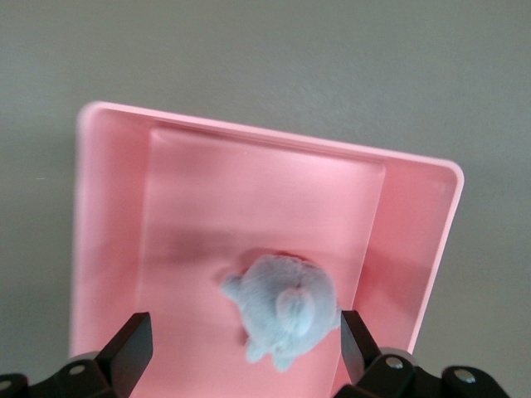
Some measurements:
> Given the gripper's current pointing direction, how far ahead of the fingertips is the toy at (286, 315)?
The toy at (286, 315) is 88 millimeters ahead.
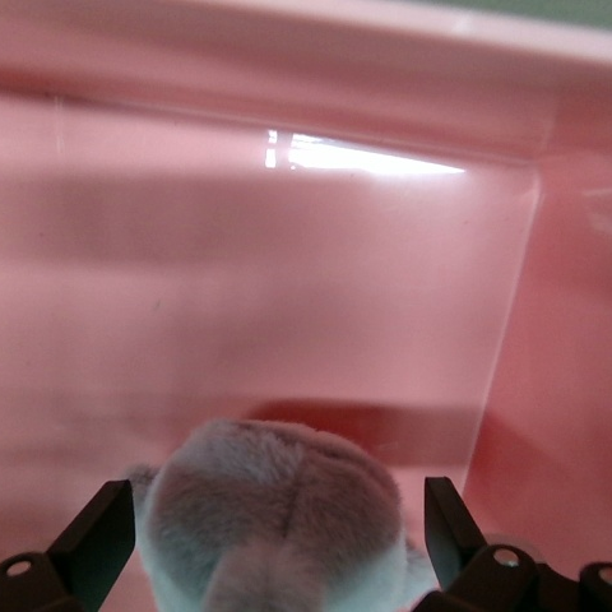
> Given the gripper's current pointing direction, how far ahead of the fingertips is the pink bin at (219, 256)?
The pink bin at (219, 256) is 18 millimeters ahead.
